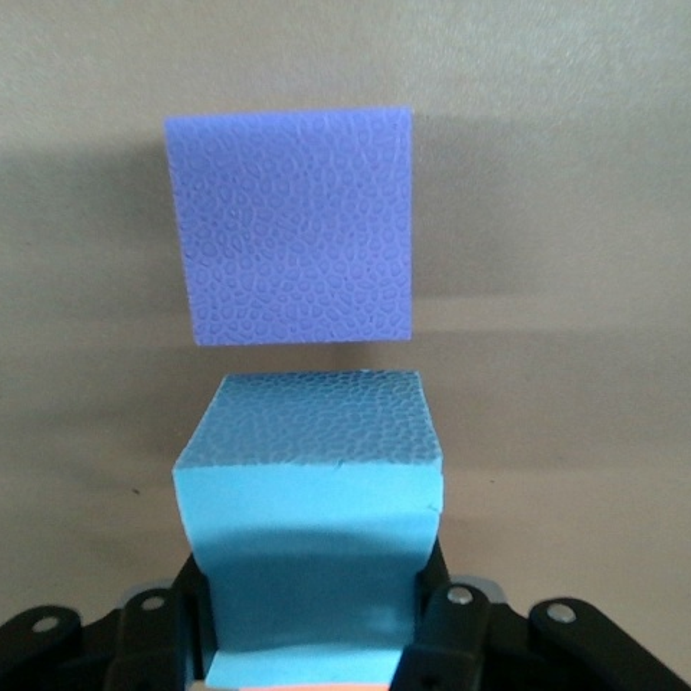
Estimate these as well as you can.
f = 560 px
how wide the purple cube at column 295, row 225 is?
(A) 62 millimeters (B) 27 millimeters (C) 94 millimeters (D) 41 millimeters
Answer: A
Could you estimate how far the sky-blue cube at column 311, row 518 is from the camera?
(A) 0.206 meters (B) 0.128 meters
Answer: B
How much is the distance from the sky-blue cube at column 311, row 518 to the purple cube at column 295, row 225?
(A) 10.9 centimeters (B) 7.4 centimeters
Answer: B
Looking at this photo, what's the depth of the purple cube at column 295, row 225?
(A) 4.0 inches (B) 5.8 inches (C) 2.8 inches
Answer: B
